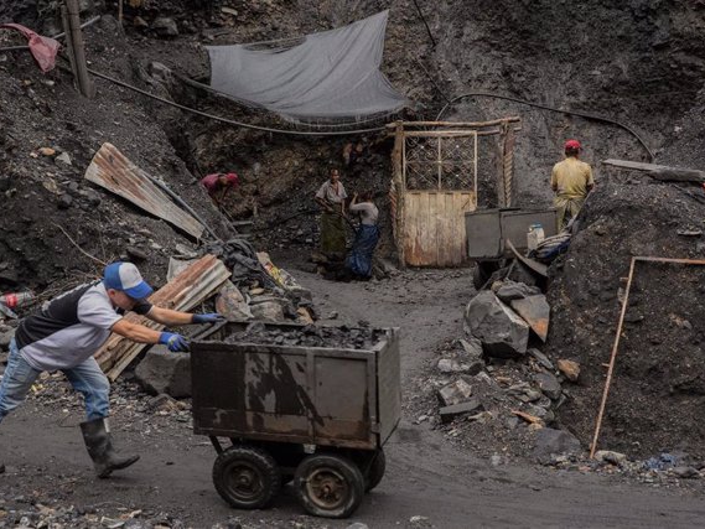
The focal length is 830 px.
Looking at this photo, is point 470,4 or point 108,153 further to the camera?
point 470,4

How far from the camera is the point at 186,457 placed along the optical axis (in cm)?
680

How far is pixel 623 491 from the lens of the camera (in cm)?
667

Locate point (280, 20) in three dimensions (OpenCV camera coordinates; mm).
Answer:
(-1669, -5669, 19389)

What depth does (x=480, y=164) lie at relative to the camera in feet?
56.3

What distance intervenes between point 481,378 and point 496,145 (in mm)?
9324

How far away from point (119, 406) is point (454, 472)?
3192 millimetres

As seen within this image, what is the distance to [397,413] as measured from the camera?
5.90 metres

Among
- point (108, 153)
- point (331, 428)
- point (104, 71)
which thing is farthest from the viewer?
point (104, 71)

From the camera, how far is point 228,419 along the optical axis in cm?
561

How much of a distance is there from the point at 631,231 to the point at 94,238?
625 cm

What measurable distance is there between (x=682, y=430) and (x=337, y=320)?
14.7 feet

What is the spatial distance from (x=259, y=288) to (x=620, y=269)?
13.6ft

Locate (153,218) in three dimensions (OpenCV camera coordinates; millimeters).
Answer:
(-2587, -595, 10826)

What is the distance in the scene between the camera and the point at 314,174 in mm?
17890

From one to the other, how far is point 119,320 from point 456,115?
1309 centimetres

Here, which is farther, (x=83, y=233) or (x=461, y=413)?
(x=83, y=233)

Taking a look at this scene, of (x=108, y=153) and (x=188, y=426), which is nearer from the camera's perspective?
(x=188, y=426)

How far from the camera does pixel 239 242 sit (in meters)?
10.2

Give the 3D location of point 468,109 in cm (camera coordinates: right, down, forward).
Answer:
(248, -330, 1778)

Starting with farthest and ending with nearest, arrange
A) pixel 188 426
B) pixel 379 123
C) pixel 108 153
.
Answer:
pixel 379 123
pixel 108 153
pixel 188 426

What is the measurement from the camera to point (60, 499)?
228 inches

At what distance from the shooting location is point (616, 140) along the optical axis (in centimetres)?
1771
